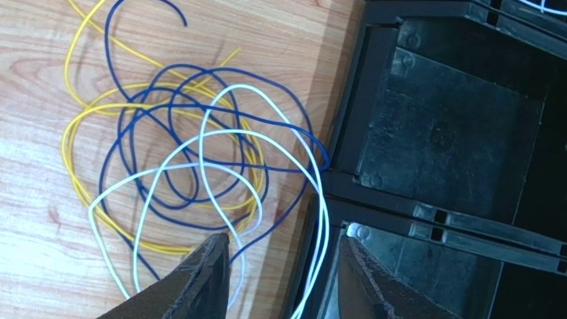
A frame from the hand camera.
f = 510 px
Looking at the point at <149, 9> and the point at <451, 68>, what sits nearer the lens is the point at <149, 9>.
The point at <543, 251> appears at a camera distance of 29.2 centimetres.
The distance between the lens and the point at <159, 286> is 10.1 centimetres.
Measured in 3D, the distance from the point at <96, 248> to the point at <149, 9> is 14.3 centimetres.
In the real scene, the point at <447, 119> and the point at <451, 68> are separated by 3.5 centimetres, point to point.
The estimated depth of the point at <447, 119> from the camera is 35.9 centimetres.
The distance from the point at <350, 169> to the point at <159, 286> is 21.0 centimetres.
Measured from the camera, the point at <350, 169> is 30.0 centimetres away.
